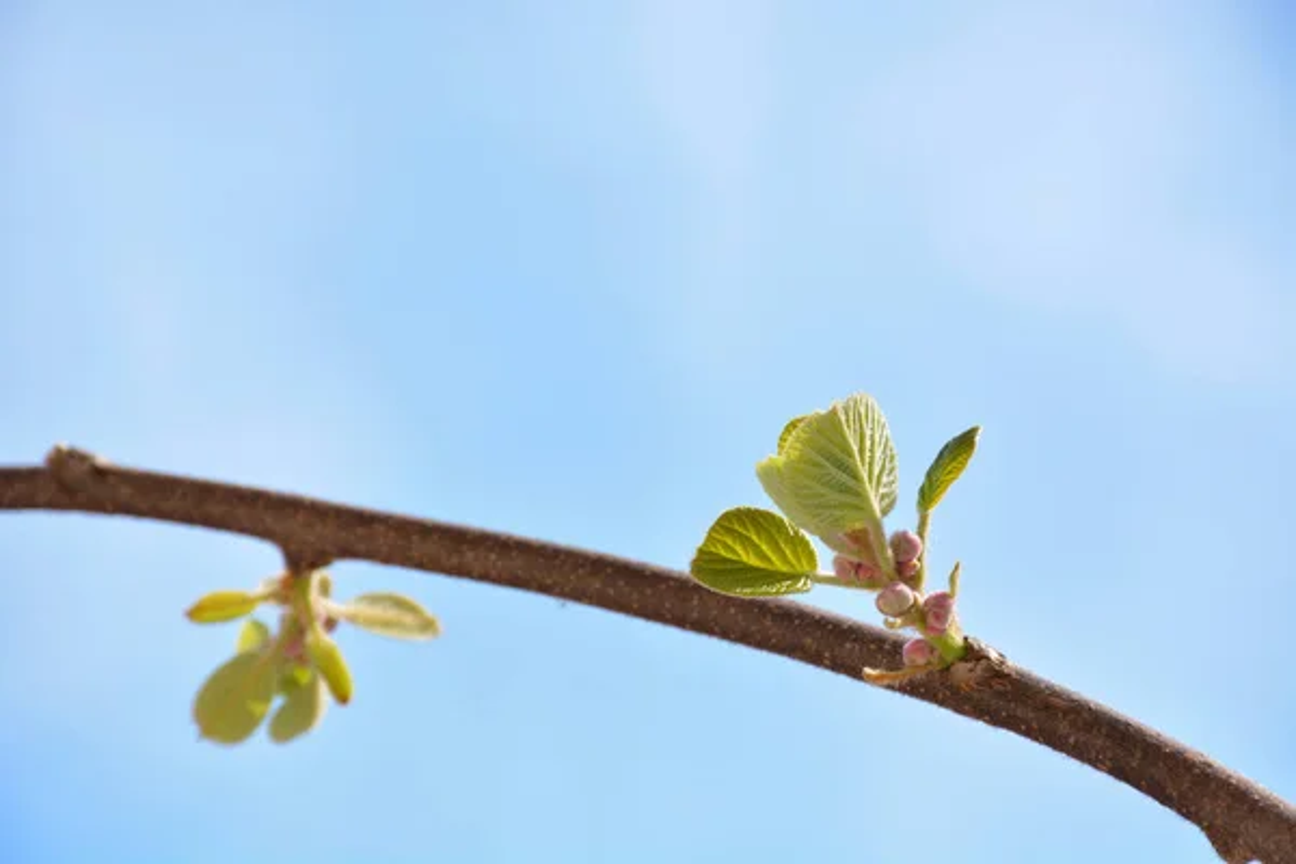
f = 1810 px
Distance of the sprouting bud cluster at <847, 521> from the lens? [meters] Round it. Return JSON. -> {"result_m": 0.36}
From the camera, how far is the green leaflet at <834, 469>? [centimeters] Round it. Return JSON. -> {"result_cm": 36}
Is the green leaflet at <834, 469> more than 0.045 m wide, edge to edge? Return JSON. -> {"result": false}
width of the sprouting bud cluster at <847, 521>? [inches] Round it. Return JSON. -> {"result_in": 2}
